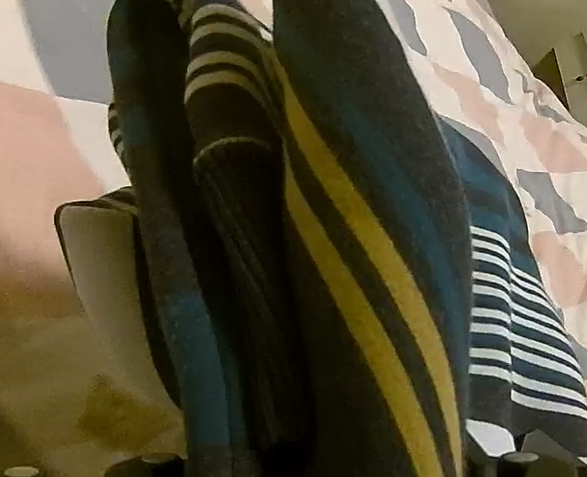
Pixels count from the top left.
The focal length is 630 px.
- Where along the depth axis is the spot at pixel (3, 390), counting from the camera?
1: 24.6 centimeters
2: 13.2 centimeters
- 1
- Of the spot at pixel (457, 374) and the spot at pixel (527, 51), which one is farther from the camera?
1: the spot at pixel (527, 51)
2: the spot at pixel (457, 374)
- 1
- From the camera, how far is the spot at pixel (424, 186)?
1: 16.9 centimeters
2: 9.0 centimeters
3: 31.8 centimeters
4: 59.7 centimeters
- 2
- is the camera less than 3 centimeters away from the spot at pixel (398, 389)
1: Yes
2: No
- 2
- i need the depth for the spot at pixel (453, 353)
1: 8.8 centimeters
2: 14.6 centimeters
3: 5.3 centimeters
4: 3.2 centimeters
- 1
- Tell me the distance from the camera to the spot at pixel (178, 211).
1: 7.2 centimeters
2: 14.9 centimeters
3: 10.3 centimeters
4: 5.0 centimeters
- 3
